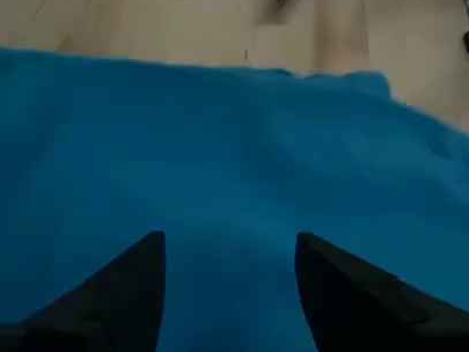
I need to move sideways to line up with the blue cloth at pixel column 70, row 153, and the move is 6.2 cm left.
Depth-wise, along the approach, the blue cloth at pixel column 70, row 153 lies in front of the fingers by 4.1 cm.
